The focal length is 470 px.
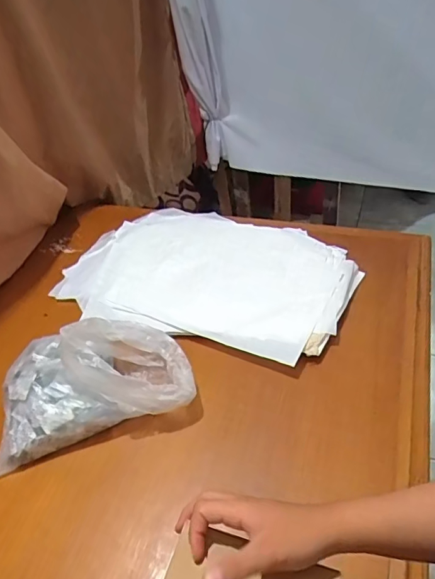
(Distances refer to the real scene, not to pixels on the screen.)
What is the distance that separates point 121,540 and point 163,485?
0.076 metres

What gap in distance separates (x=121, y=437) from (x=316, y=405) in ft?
0.872

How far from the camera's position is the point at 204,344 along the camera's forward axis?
28.39 inches

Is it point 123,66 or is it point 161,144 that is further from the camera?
point 161,144

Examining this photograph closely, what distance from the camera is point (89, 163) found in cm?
109.0

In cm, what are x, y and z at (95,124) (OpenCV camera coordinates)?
(-27.9, -37.8, 106.7)

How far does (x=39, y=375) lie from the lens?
0.634m

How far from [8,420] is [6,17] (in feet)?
2.182

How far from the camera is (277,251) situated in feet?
2.879

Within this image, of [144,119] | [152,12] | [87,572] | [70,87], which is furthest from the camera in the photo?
[144,119]

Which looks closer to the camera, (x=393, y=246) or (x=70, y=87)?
(x=393, y=246)

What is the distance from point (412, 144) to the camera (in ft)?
3.430

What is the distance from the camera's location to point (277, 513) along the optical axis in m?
0.397

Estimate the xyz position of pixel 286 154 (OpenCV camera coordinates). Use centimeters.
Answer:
(17.5, -34.1, 119.3)

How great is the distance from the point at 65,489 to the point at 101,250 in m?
0.488

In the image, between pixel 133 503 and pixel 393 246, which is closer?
pixel 133 503

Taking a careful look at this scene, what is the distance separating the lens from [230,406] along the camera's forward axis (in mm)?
651

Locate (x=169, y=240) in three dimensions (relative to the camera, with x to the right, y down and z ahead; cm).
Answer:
(-9.3, -9.6, 91.7)

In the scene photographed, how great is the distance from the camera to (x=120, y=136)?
1138 millimetres

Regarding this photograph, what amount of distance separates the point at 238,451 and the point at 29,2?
841 mm

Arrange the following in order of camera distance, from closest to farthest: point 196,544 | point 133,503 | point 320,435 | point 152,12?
point 196,544
point 133,503
point 320,435
point 152,12

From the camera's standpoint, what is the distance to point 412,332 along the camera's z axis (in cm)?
73.1

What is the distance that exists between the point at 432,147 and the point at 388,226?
1.291m
